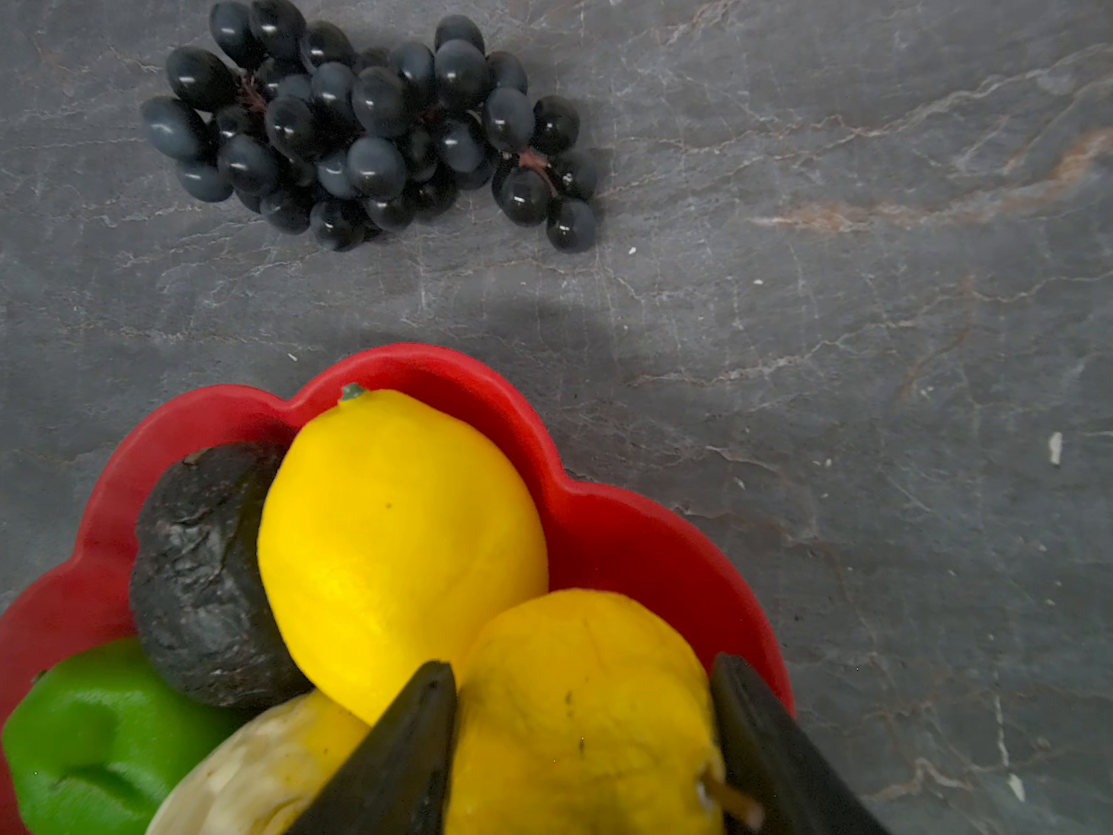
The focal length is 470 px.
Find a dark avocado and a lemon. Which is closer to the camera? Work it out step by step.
Dark avocado: pixel (212, 641), depth ≈ 12.2 cm
Lemon: pixel (402, 534), depth ≈ 10.1 cm
Depths: 10.1 < 12.2
Closer: lemon
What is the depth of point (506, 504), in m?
0.117
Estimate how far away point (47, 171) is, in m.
0.257
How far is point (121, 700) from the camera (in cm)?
13.4
